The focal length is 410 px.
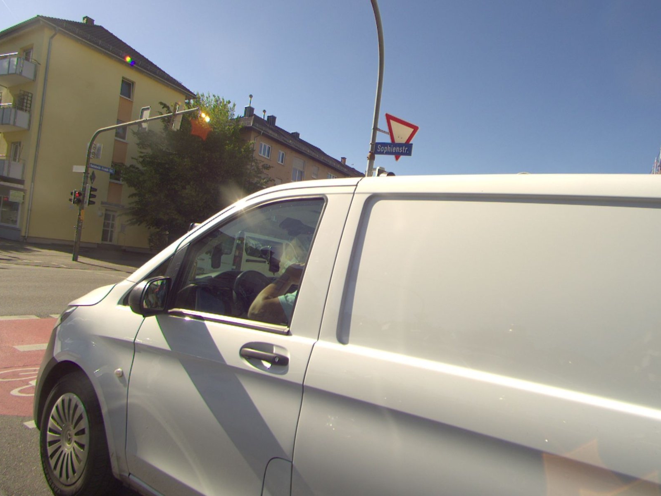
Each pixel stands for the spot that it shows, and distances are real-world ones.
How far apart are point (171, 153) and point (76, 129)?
571 cm

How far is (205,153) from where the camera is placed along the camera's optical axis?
937 inches

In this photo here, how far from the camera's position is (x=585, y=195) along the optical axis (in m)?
1.08

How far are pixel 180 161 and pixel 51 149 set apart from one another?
8.38 meters

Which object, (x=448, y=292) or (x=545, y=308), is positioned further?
(x=448, y=292)

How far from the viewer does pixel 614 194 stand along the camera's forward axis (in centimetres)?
105

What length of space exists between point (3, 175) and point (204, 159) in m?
10.7

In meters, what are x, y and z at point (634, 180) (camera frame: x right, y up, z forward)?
(0.78, 0.16, 1.04)

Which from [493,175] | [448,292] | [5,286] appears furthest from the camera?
[5,286]

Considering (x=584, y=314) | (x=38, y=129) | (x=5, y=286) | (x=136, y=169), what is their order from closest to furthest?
(x=584, y=314) → (x=5, y=286) → (x=38, y=129) → (x=136, y=169)

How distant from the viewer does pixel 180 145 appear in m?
24.9

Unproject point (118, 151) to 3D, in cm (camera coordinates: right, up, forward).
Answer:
(-1421, 623, 2773)

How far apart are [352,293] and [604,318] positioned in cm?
225

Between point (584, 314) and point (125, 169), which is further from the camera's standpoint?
point (125, 169)

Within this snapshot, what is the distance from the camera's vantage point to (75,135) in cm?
2541

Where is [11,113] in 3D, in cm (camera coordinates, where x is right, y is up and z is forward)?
(-1766, 717, 2301)

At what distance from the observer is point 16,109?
83.4 ft

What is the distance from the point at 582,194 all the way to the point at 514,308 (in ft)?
1.59

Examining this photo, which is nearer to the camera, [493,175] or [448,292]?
[493,175]

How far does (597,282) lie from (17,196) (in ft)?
94.6

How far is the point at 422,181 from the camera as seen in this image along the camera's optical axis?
1296mm

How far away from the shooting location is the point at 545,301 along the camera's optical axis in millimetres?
1383

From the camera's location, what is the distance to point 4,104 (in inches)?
1023
